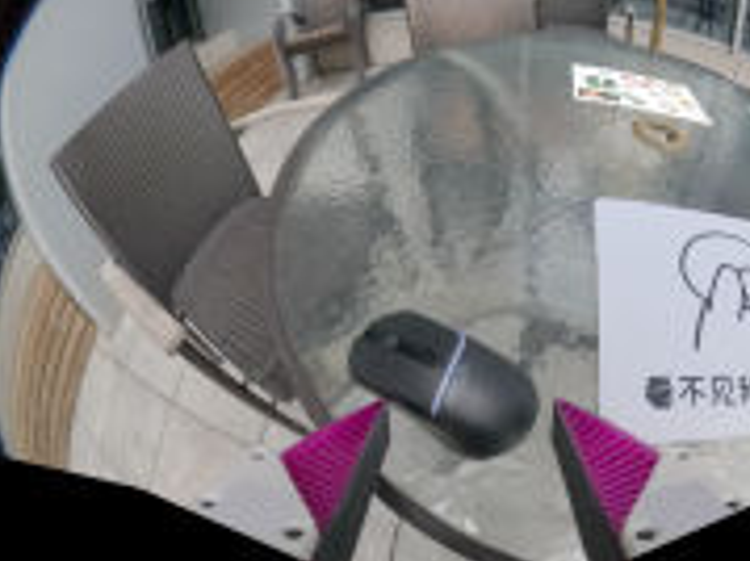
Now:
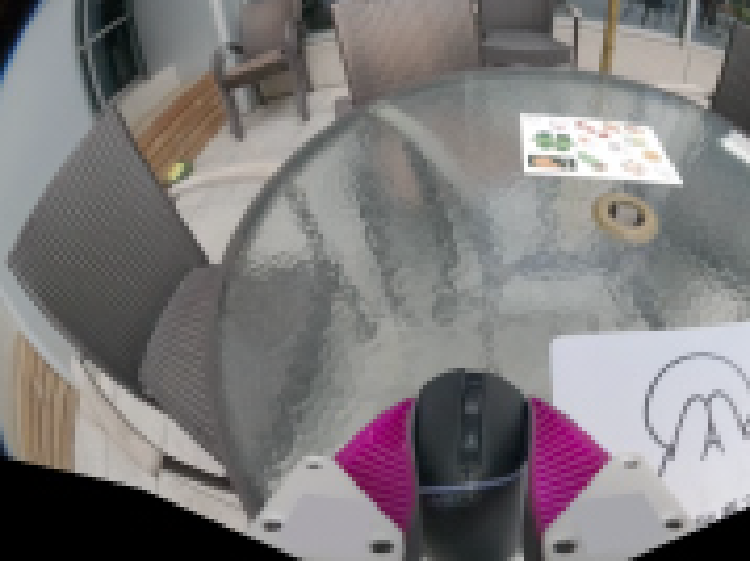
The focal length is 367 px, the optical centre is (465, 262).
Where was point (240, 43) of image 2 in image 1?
[302, 15]
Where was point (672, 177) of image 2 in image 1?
[702, 119]
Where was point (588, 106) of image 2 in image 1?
[633, 68]
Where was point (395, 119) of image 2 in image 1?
[457, 59]
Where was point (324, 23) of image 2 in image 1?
[386, 3]
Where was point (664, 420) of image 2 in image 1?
[699, 276]
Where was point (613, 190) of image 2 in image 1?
[650, 116]
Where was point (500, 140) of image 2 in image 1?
[554, 77]
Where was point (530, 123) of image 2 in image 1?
[580, 69]
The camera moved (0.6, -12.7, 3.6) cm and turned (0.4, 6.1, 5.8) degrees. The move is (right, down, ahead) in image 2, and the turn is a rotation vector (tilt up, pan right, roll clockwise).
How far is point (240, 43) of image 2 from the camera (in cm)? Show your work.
Same point in image 1: (302, 15)
Lens distortion: too large to triangulate
Depth by eye: about 201.3 cm
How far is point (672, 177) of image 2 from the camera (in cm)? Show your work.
Same point in image 1: (702, 119)
Lens distortion: too large to triangulate
Depth by eye: about 42.9 cm
